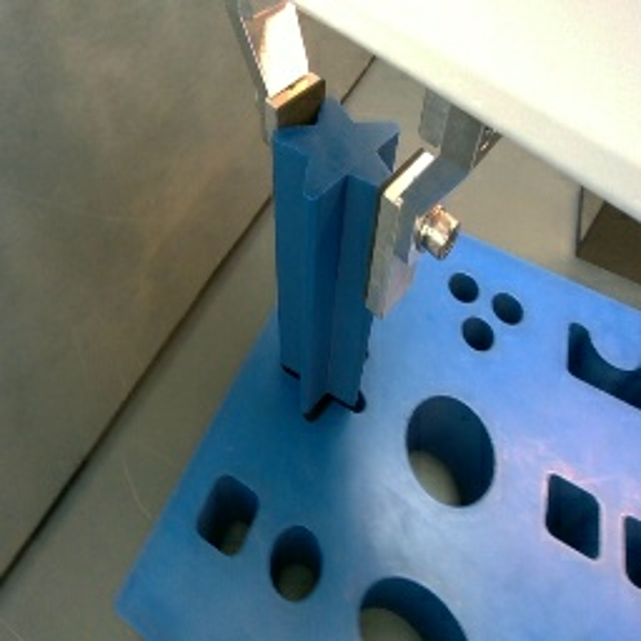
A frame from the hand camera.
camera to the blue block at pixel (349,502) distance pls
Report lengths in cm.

approx. 17.1 centimetres

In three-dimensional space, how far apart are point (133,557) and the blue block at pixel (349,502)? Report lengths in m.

approx. 0.118 metres

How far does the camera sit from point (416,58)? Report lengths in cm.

approx. 7.9 centimetres

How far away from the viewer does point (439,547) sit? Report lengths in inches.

approx. 6.4 inches

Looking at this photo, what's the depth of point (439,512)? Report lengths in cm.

approx. 17.0 centimetres

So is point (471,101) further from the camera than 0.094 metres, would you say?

no

